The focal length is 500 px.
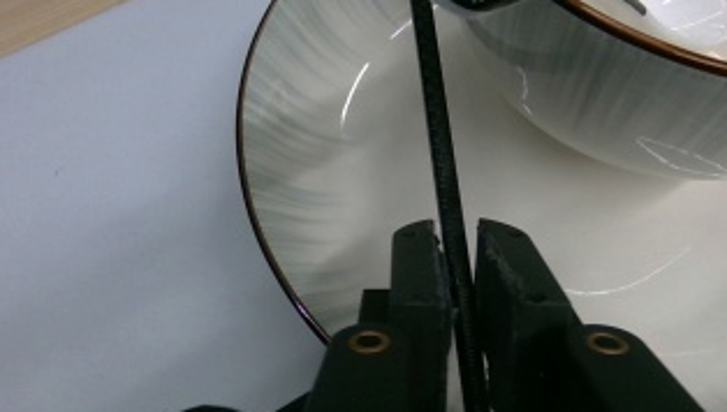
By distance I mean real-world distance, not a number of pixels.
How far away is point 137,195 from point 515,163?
11.2 cm

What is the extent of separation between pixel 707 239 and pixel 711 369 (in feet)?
0.117

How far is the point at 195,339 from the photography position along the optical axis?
13.5cm

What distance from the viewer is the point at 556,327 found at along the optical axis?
0.068 m

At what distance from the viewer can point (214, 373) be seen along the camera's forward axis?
0.428ft

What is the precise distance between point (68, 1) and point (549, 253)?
21.2cm

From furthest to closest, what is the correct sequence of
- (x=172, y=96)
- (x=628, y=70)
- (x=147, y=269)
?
(x=172, y=96), (x=147, y=269), (x=628, y=70)

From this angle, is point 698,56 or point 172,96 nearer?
point 698,56

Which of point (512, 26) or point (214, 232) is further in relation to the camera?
point (214, 232)

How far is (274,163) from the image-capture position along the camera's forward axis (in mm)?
128

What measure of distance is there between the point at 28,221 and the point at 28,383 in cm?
4.7

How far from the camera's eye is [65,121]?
16.9 cm

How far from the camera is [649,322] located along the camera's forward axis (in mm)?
119

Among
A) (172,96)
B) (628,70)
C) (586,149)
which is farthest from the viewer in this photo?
(172,96)

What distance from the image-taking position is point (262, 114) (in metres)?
0.130

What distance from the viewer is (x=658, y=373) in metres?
0.057

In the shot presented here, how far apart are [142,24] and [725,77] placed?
0.180 metres

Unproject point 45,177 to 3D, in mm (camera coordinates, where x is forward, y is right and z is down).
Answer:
(161, -96, -8)

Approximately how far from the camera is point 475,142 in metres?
0.147

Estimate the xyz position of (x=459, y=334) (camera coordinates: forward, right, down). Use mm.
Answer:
(82, 16, 22)

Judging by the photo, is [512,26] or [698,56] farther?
[512,26]

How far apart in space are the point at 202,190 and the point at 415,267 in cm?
9.3

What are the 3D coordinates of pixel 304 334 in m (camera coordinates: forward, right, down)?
(0.133, -0.015, 0.034)
